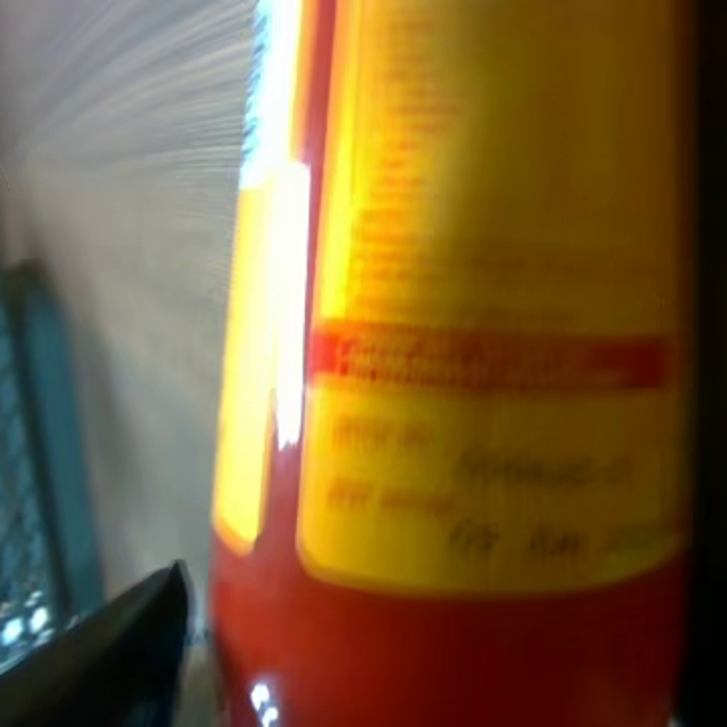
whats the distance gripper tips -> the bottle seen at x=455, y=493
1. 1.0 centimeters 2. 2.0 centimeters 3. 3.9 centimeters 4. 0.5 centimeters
3. 3.9 centimeters

